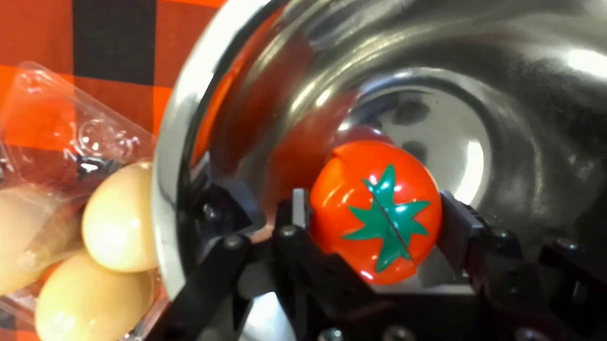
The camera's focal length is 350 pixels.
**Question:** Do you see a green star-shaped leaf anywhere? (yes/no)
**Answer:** yes

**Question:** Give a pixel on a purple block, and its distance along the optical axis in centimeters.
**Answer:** not in frame

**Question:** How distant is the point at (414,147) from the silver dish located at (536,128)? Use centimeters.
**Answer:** 6.1 centimeters

